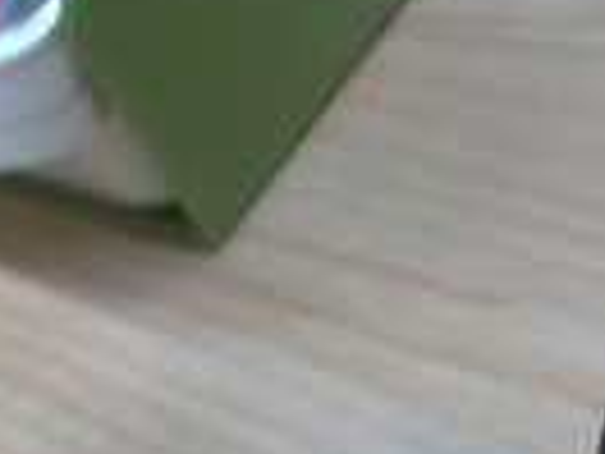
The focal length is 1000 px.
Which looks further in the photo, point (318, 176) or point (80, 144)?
point (318, 176)

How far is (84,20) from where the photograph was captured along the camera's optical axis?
0.128m

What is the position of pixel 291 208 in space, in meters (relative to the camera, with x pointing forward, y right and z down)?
(0.198, -0.003, -0.003)

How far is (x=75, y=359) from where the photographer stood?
17.0cm

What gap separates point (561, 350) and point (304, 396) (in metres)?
0.042

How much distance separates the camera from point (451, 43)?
0.779 feet

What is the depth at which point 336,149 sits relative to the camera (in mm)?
211

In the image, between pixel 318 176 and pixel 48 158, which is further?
pixel 318 176

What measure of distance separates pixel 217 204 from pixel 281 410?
40 millimetres

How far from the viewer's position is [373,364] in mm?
170

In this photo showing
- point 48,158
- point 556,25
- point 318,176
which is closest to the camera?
point 48,158

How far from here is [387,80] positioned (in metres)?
0.228

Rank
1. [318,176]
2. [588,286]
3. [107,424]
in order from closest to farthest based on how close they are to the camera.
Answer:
1. [107,424]
2. [588,286]
3. [318,176]

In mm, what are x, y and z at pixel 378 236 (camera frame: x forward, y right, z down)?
(192, 13, 2)

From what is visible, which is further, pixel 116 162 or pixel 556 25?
pixel 556 25

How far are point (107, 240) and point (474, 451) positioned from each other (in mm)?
80

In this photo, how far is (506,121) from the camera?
0.216 metres

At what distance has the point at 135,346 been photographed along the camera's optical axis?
17.3cm

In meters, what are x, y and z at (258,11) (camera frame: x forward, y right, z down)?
(0.175, -0.008, -0.036)

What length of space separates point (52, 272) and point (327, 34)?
7.2 centimetres

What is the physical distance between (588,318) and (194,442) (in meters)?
0.069

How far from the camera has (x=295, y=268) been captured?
7.32 inches

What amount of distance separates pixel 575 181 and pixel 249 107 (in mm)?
64
